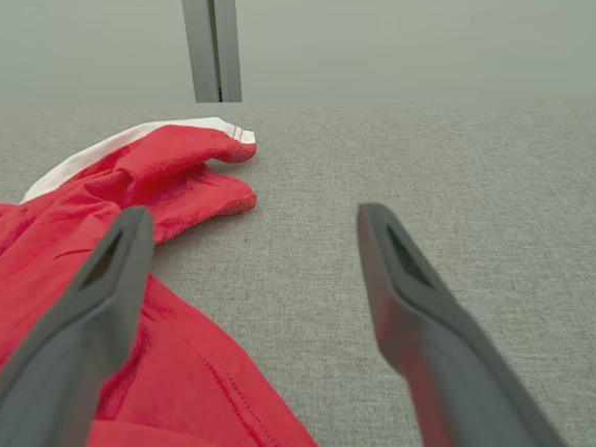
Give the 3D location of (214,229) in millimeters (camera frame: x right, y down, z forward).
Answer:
(-50, 4, 304)

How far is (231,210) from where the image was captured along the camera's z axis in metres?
0.304

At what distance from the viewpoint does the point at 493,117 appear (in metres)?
0.433

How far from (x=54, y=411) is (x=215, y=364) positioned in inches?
6.22

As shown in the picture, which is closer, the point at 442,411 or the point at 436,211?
the point at 442,411

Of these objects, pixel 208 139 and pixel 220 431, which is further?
pixel 208 139

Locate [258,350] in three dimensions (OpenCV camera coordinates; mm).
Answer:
(-18, 57, 239)

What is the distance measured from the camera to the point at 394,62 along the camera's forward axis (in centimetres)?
74.6

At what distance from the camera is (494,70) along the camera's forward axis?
748 millimetres

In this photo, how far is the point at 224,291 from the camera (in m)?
0.264

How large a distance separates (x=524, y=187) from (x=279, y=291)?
18.1 centimetres

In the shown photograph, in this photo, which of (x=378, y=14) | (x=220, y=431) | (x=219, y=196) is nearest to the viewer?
(x=220, y=431)

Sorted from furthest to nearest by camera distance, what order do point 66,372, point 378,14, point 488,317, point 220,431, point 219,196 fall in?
point 378,14 → point 219,196 → point 488,317 → point 220,431 → point 66,372

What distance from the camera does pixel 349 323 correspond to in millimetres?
252

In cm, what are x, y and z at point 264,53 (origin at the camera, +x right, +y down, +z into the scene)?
(-4.8, -25.3, 74.7)

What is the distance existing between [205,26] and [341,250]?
0.554 meters

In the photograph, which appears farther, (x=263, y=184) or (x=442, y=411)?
(x=263, y=184)

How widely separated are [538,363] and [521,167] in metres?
0.166

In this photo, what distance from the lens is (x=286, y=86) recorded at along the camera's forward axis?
2.540 ft

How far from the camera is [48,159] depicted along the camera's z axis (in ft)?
1.234

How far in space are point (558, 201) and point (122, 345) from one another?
1.016 ft

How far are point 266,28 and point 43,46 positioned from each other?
35.5cm

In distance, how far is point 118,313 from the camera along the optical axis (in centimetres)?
8.3
